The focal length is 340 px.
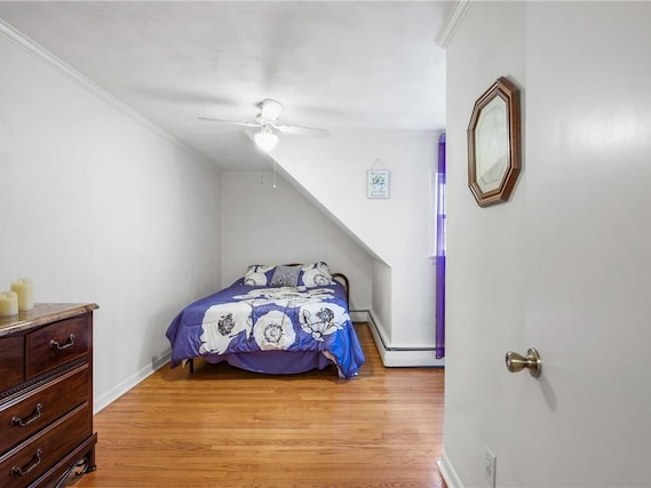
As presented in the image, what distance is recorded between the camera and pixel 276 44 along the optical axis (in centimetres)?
184

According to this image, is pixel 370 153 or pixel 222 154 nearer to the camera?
pixel 370 153

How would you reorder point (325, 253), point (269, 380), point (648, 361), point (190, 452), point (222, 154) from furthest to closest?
1. point (325, 253)
2. point (222, 154)
3. point (269, 380)
4. point (190, 452)
5. point (648, 361)

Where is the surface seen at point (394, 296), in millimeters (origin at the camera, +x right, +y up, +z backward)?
(659, -503, -3216)

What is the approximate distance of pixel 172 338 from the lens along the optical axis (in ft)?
10.2

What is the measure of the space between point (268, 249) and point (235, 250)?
0.50 metres

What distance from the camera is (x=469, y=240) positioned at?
144 centimetres

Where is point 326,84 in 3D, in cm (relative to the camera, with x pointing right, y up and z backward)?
(1, 108, -229)

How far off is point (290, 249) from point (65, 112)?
3298 mm

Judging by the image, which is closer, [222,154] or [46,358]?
[46,358]

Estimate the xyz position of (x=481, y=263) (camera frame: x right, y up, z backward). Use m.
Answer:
(0.62, -0.08, -1.33)

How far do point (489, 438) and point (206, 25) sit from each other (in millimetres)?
2231

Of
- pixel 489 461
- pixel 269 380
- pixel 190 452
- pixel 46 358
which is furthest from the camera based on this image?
pixel 269 380

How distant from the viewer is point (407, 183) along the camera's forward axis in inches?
127

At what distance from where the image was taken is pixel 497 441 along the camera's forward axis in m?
1.21

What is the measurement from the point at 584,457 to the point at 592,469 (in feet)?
0.07

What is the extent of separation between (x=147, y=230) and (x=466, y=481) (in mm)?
2984

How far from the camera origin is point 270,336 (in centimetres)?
294

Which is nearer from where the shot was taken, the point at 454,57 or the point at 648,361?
the point at 648,361

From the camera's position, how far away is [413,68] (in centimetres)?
205

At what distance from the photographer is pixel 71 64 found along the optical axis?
213cm

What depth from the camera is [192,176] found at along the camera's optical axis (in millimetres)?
4066

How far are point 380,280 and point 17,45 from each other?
3601 mm
